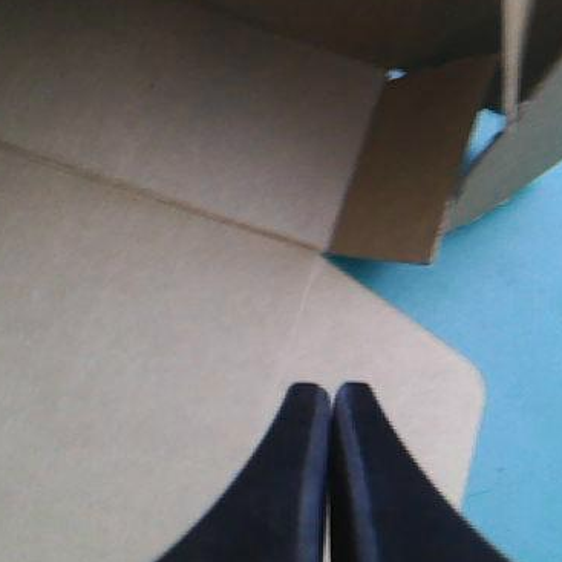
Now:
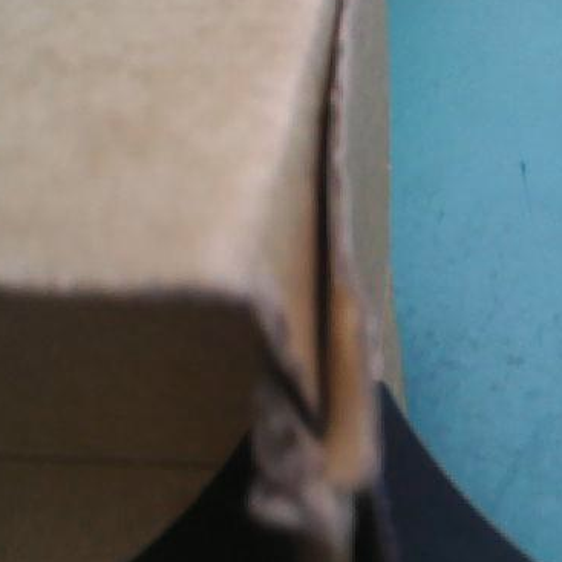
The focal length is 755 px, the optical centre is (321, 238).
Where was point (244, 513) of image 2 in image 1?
on the gripper
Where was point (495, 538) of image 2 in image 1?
on the gripper
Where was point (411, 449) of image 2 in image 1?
on the gripper
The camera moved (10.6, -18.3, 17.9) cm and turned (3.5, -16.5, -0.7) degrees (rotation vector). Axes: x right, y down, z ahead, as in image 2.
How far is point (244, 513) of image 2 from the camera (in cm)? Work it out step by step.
In image 1: it moves with the camera, so can't triangulate
Estimated depth ~ 8.1 cm
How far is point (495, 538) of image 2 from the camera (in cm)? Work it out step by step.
In image 1: it moves with the camera, so can't triangulate
Estimated depth ~ 7.8 cm
